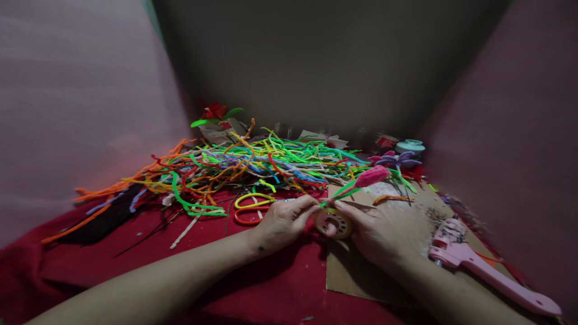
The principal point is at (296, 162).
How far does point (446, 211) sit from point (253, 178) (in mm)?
443

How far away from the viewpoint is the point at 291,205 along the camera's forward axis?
0.649ft

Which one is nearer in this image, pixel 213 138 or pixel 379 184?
pixel 379 184

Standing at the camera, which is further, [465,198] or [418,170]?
[418,170]

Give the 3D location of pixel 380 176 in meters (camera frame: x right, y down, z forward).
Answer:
(0.116, 0.026, 0.197)

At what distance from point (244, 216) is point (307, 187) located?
0.16 metres

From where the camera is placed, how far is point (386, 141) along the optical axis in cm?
43.1

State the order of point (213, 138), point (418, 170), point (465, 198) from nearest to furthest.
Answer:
1. point (465, 198)
2. point (418, 170)
3. point (213, 138)

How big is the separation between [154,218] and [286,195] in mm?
263

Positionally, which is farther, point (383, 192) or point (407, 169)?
point (407, 169)

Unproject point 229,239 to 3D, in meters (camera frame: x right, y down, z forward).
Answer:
(-0.090, 0.137, 0.191)

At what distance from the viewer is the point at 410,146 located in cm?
39.7

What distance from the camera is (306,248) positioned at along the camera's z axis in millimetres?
235

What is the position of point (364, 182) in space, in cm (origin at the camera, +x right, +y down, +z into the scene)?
(9.8, 3.9, 20.5)

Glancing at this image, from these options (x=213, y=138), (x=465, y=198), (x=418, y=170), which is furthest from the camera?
(x=213, y=138)

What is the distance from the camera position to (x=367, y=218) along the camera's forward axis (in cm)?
18.5

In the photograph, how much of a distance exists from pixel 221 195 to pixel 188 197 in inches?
2.63

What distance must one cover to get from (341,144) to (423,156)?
0.784ft

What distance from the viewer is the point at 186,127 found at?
479mm

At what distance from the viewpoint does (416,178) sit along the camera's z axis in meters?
0.39

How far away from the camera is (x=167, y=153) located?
1.443ft

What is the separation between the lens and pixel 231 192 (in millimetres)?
342

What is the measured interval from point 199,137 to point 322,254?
23.20 inches
